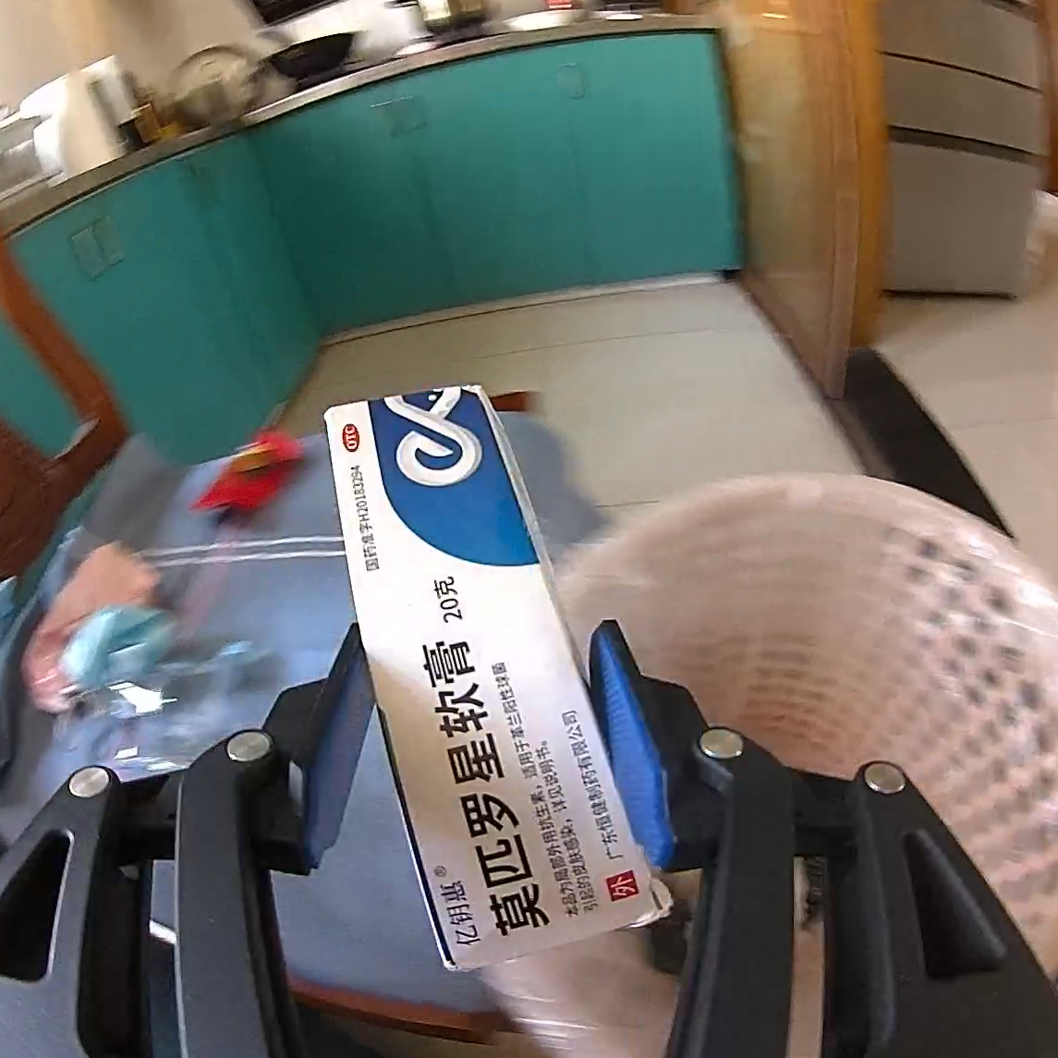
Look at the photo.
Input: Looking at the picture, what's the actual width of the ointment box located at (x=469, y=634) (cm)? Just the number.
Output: 3.9
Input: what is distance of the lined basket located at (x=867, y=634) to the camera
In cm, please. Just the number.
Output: 27.2
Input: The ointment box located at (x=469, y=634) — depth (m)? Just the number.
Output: 0.108
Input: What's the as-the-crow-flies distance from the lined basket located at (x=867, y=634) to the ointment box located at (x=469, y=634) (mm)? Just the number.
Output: 282
